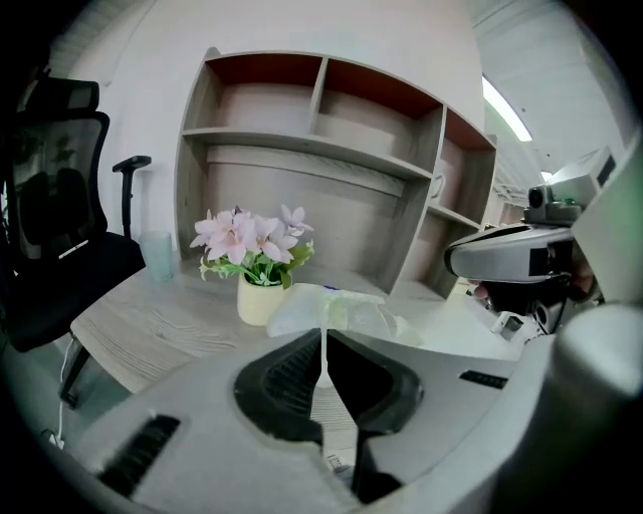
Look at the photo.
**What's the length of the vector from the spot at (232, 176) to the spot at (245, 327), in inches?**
16.2

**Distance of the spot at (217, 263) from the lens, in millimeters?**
201

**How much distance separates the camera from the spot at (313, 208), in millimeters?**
435

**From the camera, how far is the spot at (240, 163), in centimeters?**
36.3

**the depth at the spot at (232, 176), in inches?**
14.9

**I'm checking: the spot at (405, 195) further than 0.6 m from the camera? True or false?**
false

